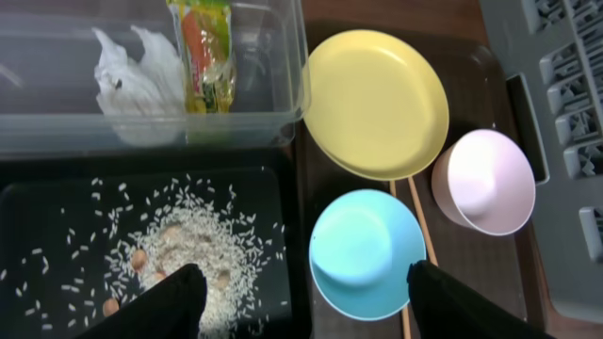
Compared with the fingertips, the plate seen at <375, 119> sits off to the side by 8.6 cm to the right.
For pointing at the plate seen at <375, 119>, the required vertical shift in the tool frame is down.
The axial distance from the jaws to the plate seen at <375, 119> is 28.6 cm.
